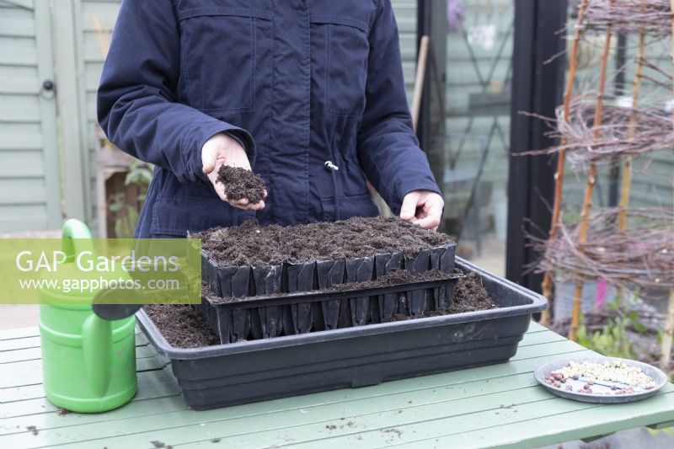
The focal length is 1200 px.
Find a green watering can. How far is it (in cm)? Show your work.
Position in the image: (84, 341)
Edges: (64, 225), (96, 410)
Apparent span = sqrt((96 - 64)**2 + (410 - 225)**2) = 188 px
True span ~ 24.7 cm
Depth = focal length * true span / apparent span = 1200 * 24.7 / 188 = 157.7 cm
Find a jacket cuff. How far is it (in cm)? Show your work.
Position in the image: (209, 134)
Edges: (187, 161), (248, 132)
Apparent span = sqrt((248 - 187)**2 + (161 - 132)**2) = 68 px
True span ~ 9.8 cm
Depth = focal length * true span / apparent span = 1200 * 9.8 / 68 = 172.9 cm
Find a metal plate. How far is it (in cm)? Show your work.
Position in the image: (594, 395)
Edges: (533, 375), (665, 383)
Apparent span = sqrt((665 - 533)**2 + (383 - 375)**2) = 132 px
True span ~ 18.6 cm
Depth = focal length * true span / apparent span = 1200 * 18.6 / 132 = 169.1 cm
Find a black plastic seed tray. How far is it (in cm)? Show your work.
Position in the image: (349, 352)
Edges: (173, 379), (544, 305)
Apparent span = sqrt((544 - 173)**2 + (379 - 305)**2) = 378 px
True span ~ 51.8 cm
Depth = focal length * true span / apparent span = 1200 * 51.8 / 378 = 164.4 cm
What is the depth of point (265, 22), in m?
1.945
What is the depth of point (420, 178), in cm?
197.5
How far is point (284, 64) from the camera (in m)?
1.963
